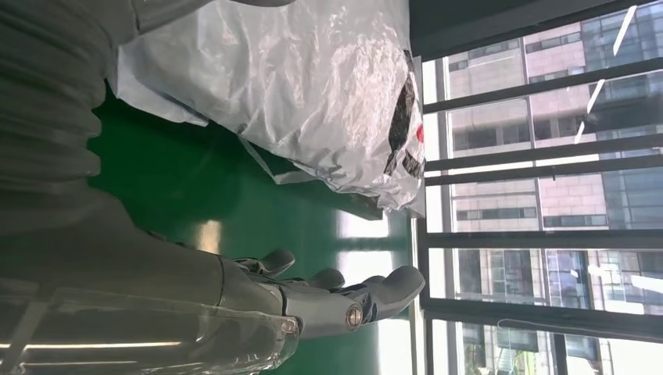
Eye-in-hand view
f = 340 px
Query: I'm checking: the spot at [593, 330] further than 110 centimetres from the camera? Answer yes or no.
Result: Yes
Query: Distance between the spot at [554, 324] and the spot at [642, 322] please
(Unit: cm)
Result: 41.8 centimetres
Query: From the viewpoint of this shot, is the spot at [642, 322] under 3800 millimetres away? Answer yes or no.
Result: Yes
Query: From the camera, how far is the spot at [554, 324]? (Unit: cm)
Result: 205.7 centimetres
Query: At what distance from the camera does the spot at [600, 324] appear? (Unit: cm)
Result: 196.7 centimetres
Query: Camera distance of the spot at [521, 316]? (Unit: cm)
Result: 214.2 centimetres
